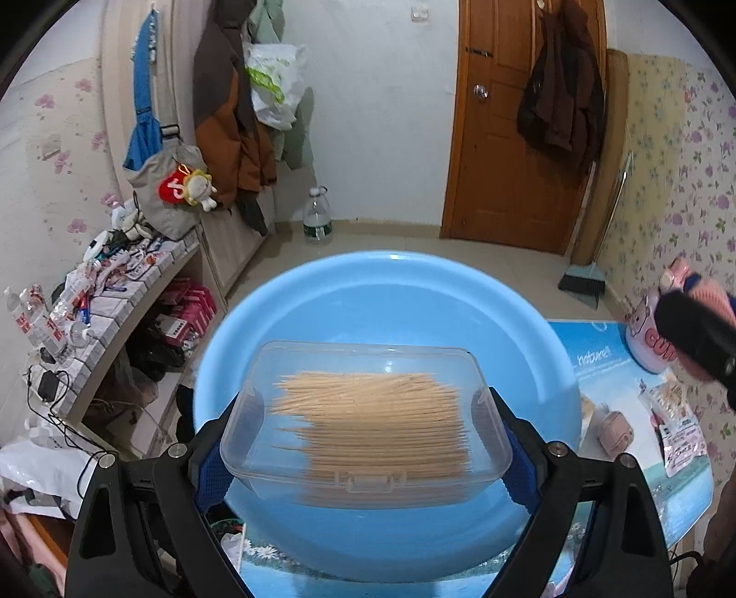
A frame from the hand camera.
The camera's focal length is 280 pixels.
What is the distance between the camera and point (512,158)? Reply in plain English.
From where the picture was taken, point (512,158) is about 121.3 cm away.

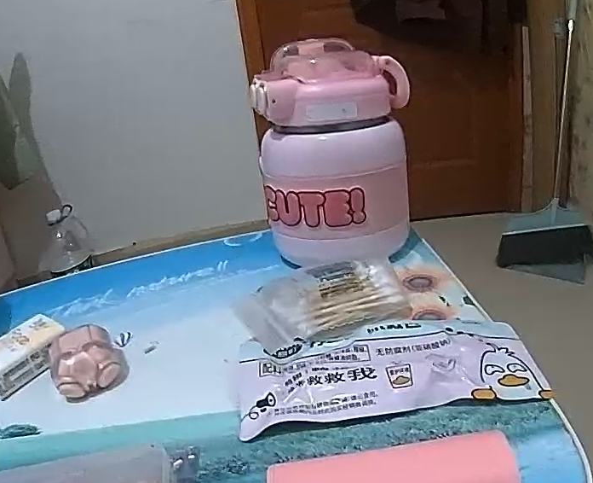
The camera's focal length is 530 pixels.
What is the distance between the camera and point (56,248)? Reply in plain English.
From where the picture was taken, point (56,248) is about 168.2 cm away.

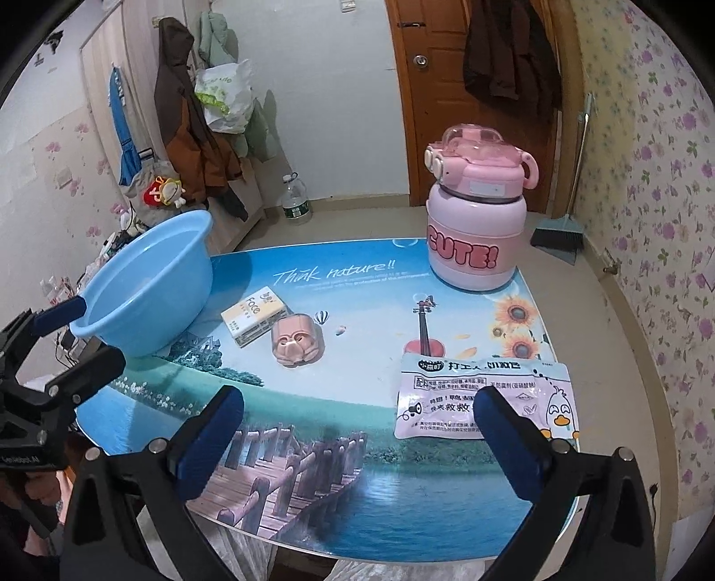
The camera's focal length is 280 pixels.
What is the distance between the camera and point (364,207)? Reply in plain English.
From where the picture was taken, point (364,207) is about 164.9 cm away.

